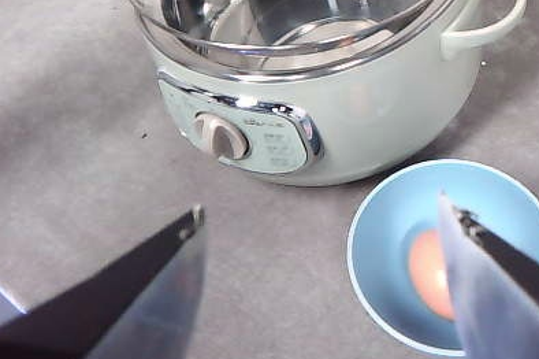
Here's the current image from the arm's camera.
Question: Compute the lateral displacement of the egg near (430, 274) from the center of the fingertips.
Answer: 6.2 cm to the right

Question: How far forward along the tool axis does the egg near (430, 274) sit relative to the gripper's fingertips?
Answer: 19.3 cm

